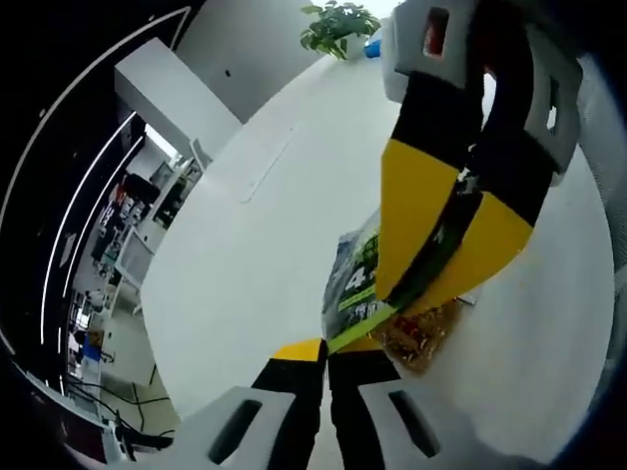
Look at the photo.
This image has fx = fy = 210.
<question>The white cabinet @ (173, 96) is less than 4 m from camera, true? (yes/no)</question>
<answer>Yes</answer>
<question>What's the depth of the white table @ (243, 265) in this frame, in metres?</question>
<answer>0.308</answer>
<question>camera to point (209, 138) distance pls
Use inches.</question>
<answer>95.0</answer>
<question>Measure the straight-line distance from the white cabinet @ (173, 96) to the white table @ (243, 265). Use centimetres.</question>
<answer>295.2</answer>
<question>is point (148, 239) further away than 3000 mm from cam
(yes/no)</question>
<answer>No</answer>
